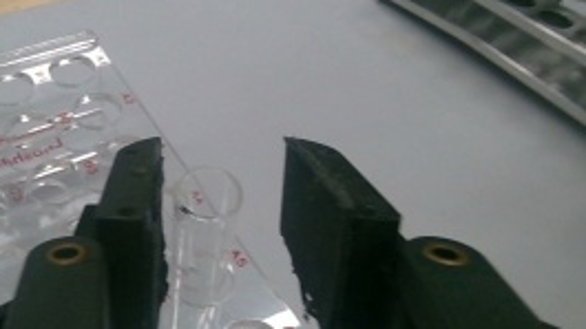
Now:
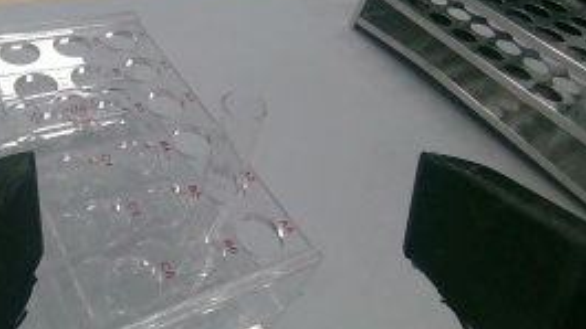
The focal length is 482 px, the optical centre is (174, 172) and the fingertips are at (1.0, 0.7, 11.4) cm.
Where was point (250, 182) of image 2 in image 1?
[241, 264]
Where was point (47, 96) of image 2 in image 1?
out of view
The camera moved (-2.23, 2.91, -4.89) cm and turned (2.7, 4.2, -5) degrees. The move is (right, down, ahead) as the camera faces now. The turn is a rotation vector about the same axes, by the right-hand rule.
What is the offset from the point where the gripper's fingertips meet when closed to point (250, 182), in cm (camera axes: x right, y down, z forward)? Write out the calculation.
Same point in image 1: (241, 264)
Lens distortion: small
Corrected for the turn = (241, 264) rotated by (-2.7, -4.2, 5) degrees = (197, 291)
Disparity in y = 291 − 182 = 109 px
Pixels from centre = 291 − 172 = 119 px
Depth = (focal length × move down − pixels from centre × move ahead) ÷ disparity = (482 × 2.91 − 119 × (-4.89)) ÷ 109 = (1402.62 − (-581.91)) ÷ 109 = 1984.53 ÷ 109 = 18.2 cm
Right of the camera = (x − centre x) × depth ÷ focal length = (250 − 174) × 18.2 ÷ 482 = 2.9 cm
Down from the camera = (y − centre y) × depth ÷ focal length = (182 − 172) × 18.2 ÷ 482 = 0.4 cm
From the fingertips = (right, down, depth) − fingertips = (2.9, 0.4, 18.2) − (1.0, 0.7, 11.4) = (1.9, -0.3, 6.8) cm
Is that point where the fingertips would close? no
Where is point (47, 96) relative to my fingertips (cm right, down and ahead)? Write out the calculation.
Same point in image 1: out of view, so can't triangulate
Estimated depth ≈ 19.5 cm
Right of the camera = (x − centre x) × depth ÷ focal length = (47 − 174) × 19.5 ÷ 482 = -5.1 cm
Down from the camera = (y − centre y) × depth ÷ focal length = (96 − 172) × 19.5 ÷ 482 = -3.1 cm
From the fingertips = (right, down, depth) − fingertips = (-5.1, -3.1, 19.5) − (1.0, 0.7, 11.4) = (-6.1, -3.8, 8.1) cm
Is that point where the fingertips would close? no
